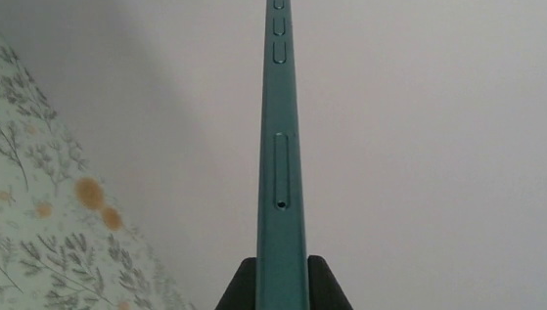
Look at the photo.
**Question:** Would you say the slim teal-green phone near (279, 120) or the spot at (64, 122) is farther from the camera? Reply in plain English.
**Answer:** Checking the slim teal-green phone near (279, 120) against the spot at (64, 122), the farther from the camera turns out to be the spot at (64, 122).

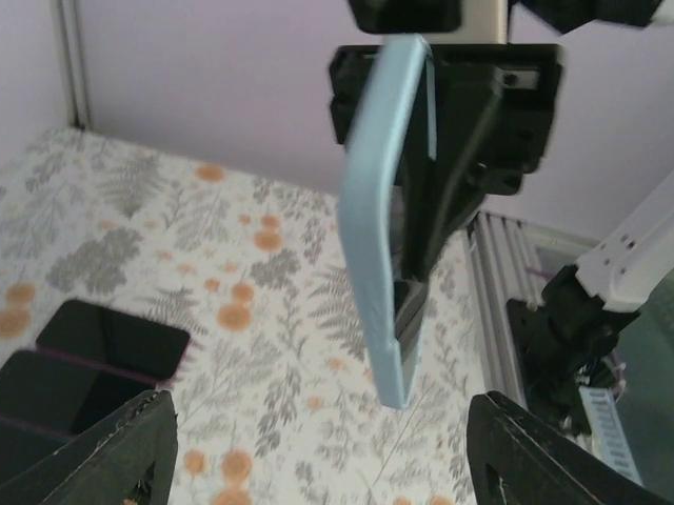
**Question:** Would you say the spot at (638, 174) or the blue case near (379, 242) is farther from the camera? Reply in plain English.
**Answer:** Checking the spot at (638, 174) against the blue case near (379, 242), the farther from the camera turns out to be the spot at (638, 174).

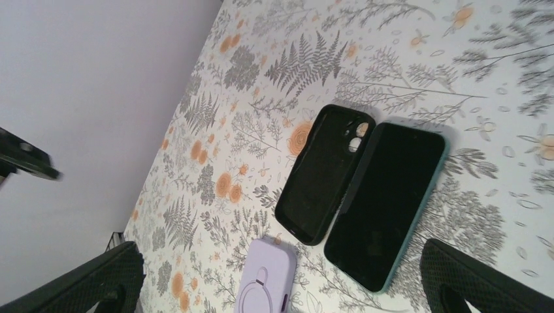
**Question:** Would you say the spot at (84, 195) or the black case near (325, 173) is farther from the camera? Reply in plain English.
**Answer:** Checking the spot at (84, 195) against the black case near (325, 173), the farther from the camera turns out to be the spot at (84, 195).

